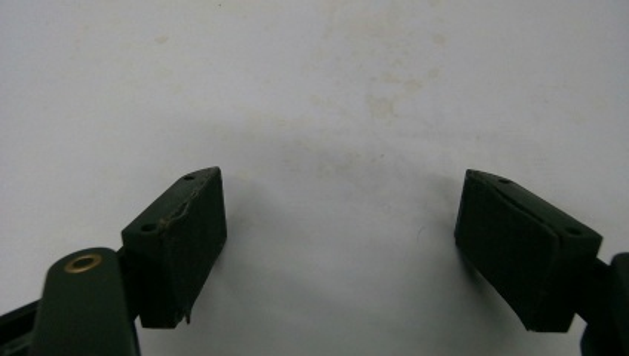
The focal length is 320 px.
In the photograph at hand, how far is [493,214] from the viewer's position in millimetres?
77

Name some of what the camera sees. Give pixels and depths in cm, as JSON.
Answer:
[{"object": "bare white sheet", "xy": [319, 97], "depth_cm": 13.2}]

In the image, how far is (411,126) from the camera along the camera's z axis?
0.13 metres

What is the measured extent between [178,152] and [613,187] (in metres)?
0.16

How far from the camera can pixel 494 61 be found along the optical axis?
0.14 meters

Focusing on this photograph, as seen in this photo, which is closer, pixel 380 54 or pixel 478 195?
pixel 478 195

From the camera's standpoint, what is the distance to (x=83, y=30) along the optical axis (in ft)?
0.48

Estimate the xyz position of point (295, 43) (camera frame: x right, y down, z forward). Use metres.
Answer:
(-0.008, -0.061, 0.146)

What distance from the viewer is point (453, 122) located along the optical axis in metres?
0.13

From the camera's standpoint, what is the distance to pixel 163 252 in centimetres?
6.2

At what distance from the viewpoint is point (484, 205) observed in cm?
8.0

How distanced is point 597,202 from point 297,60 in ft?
0.42

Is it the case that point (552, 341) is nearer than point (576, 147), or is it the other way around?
point (552, 341)

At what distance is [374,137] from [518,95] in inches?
2.64

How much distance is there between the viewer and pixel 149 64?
139 mm

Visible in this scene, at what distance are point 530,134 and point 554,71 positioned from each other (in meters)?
0.04

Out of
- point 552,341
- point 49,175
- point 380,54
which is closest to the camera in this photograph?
point 552,341

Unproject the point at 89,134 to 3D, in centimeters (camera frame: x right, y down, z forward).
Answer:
(-8.5, -1.7, 12.2)
